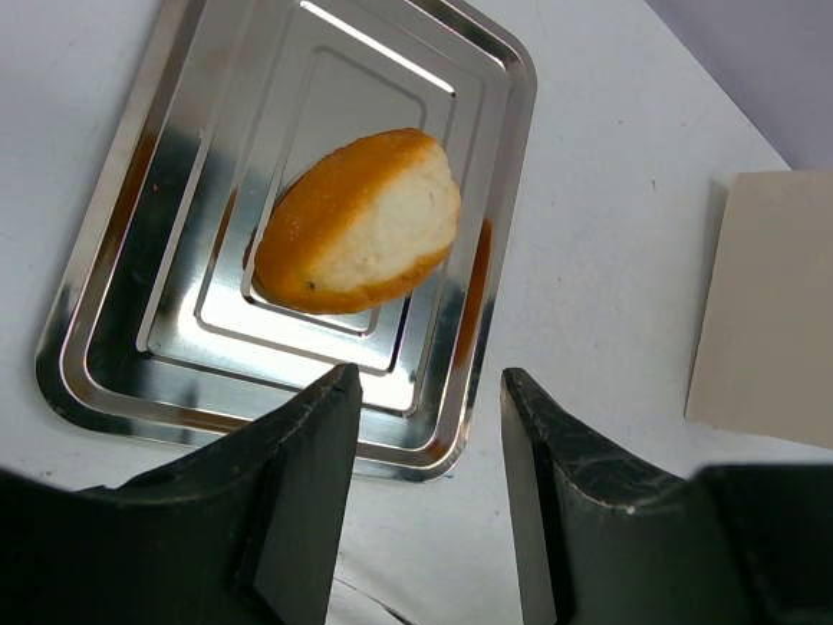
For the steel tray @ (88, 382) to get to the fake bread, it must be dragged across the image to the right.
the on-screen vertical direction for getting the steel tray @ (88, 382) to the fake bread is up
